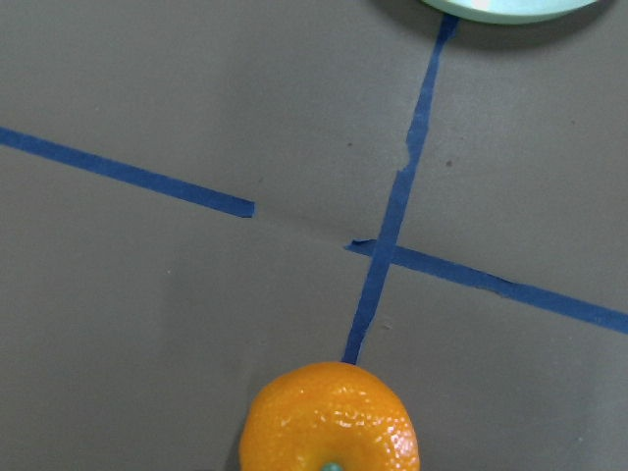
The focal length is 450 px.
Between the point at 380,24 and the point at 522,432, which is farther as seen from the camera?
the point at 380,24

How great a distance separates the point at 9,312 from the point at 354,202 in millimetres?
197

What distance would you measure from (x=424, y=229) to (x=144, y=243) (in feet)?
0.505

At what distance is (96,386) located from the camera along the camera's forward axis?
236mm

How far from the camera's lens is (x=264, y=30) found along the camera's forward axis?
27.3 centimetres

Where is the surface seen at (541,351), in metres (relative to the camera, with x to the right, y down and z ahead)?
(0.117, 0.061, 0.234)

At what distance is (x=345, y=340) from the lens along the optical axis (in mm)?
237

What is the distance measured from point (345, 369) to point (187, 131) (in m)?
0.160

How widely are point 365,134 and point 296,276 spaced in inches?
3.52

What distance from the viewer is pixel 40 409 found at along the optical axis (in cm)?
23.4

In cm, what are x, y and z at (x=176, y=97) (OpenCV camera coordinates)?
(-8.1, -8.0, 26.6)

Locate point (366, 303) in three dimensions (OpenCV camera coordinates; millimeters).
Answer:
(28, 37, 240)

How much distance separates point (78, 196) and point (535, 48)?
278mm

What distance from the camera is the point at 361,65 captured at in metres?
0.267

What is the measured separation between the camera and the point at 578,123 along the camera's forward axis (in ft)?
0.841

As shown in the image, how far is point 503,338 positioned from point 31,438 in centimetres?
24.9

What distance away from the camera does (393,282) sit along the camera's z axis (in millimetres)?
242

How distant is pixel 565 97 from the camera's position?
0.260m

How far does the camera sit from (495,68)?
264 mm

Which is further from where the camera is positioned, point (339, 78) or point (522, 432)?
point (339, 78)

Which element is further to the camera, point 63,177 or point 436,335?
point 63,177
